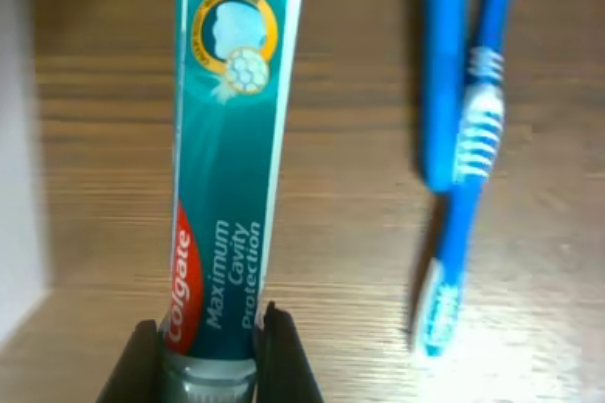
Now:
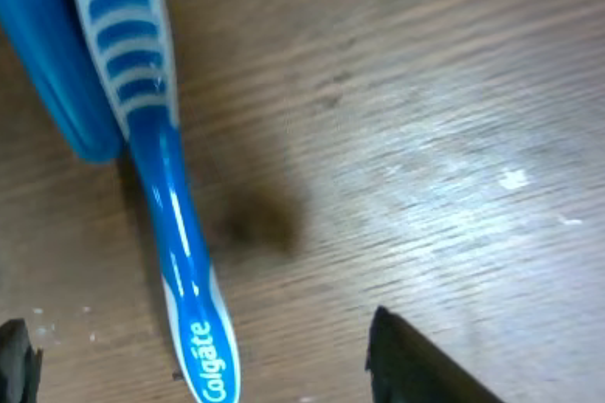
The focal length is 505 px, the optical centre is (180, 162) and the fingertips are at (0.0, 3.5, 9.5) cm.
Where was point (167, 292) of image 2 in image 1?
[435, 268]
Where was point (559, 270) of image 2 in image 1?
out of view
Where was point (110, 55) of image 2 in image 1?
[471, 147]
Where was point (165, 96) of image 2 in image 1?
[486, 173]
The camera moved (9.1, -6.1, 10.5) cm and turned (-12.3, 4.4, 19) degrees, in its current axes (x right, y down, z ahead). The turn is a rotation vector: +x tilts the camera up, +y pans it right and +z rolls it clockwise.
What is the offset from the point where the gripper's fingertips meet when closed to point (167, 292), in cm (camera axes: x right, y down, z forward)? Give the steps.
Same point in image 1: (435, 268)
Lens distortion: small
With the camera's turn undone = (435, 268) rotated by (12.3, -4.4, -19) degrees = (390, 80)
Parallax in x = 390 - 167 = 223 px
Pixels from centre = 390 - 180 = 210 px
Depth = (focal length × move right - pixels from centre × move ahead) / parallax = (505 × 9.1 - 210 × 10.5) / 223 = (4595.5 - 2205) / 223 = 2390.5 / 223 = 10.7 cm
Right of the camera = (x - centre x) × depth / focal length = (167 - 180) × 10.7 / 505 = -0.3 cm
Down from the camera = (y - centre y) × depth / focal length = (292 - 162) × 10.7 / 505 = 2.8 cm
From the fingertips = (right, down, depth) - fingertips = (-0.3, 2.8, 10.7) - (0.0, 3.5, 9.5) = (-0.3, -0.7, 1.2) cm
Between the fingers? maybe
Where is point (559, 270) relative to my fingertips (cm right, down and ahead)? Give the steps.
Same point in image 1: out of view, so can't triangulate
Depth ≈ 11.6 cm
Right of the camera = (x - centre x) × depth / focal length = (559 - 180) × 11.6 / 505 = 8.7 cm
Down from the camera = (y - centre y) × depth / focal length = (270 - 162) × 11.6 / 505 = 2.5 cm
From the fingertips = (right, down, depth) - fingertips = (8.7, 2.5, 11.6) - (0.0, 3.5, 9.5) = (8.7, -1.0, 2.1) cm
Between the fingers? no
